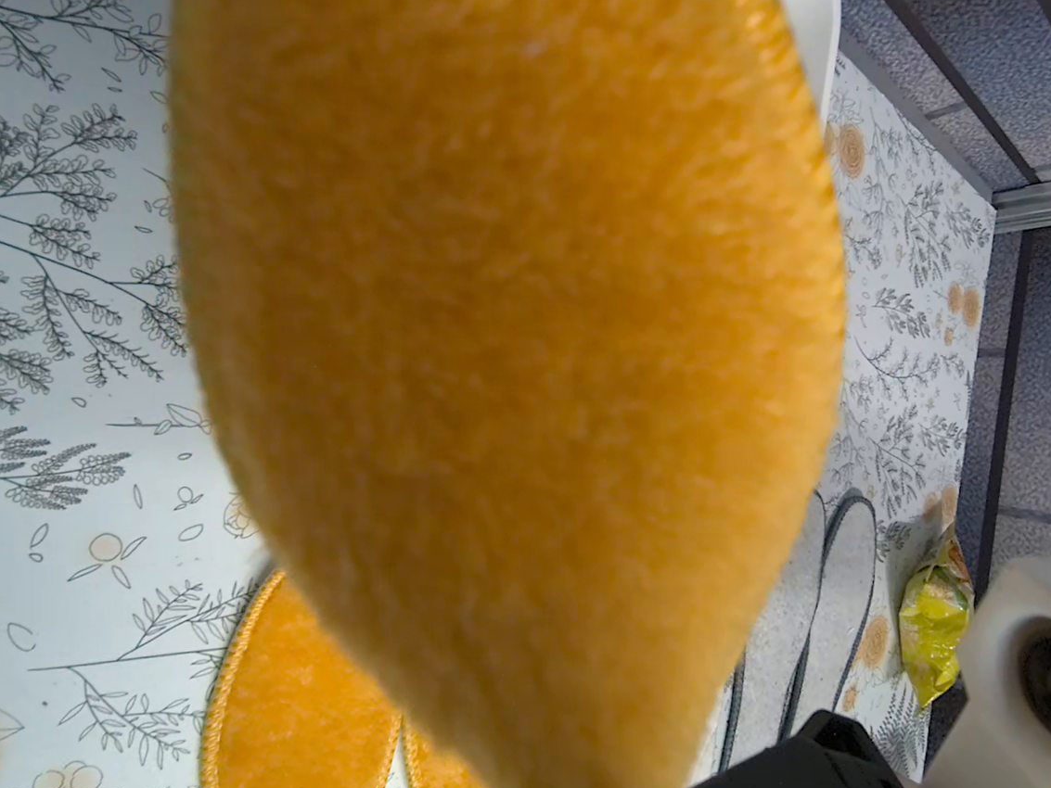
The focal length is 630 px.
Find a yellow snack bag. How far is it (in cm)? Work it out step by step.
Pixel: (940, 590)
Endpoints: (918, 696), (951, 525)
Size in pixels = sqrt((951 - 918)^2 + (696 - 525)^2) = 174 px
Actual size ≈ 15.4 cm
Distance from the camera = focal length * actual size / size in pixels = 630 * 15.4 / 174 = 55.8 cm
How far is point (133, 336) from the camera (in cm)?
22.3
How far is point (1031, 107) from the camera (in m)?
0.580
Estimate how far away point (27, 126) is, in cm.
20.3
